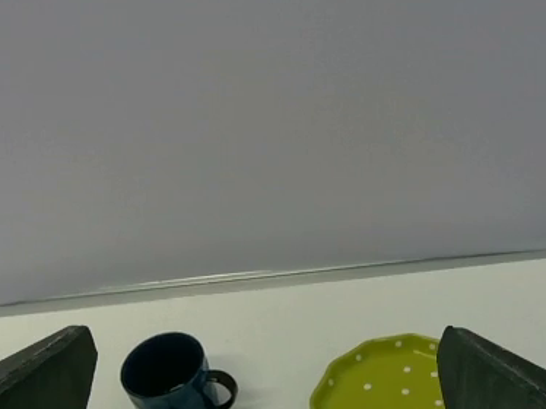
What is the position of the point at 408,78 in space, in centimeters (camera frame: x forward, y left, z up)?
(63.9, -14.6, 13.5)

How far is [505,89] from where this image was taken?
0.64 metres

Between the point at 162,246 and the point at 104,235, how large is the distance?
0.267ft

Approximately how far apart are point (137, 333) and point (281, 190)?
264 millimetres

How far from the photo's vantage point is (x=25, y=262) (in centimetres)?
82.6

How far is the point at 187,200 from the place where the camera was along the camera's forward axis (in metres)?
0.75

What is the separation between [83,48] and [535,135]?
514 millimetres

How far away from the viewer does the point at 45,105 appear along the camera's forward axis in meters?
0.67

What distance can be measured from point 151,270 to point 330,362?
1.085 feet

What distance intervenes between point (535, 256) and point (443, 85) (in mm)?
278

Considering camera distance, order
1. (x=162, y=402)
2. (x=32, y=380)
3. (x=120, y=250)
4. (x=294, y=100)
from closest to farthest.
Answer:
(x=32, y=380) < (x=162, y=402) < (x=294, y=100) < (x=120, y=250)

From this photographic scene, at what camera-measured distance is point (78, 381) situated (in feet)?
0.44

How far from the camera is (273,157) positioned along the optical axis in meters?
0.71

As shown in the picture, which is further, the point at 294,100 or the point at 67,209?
the point at 67,209

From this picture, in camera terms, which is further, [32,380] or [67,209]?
[67,209]

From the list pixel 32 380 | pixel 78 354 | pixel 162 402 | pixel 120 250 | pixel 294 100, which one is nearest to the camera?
pixel 32 380

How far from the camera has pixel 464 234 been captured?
766 mm

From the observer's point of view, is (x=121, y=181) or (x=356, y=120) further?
(x=121, y=181)

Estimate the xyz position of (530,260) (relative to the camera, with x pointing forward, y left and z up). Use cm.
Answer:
(72.8, -32.6, -7.2)

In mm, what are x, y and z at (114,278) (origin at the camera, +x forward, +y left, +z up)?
(839, 234, -109)

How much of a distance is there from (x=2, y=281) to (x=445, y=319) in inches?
25.14

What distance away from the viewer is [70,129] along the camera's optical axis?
69.2cm

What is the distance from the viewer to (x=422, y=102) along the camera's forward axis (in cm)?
65.5
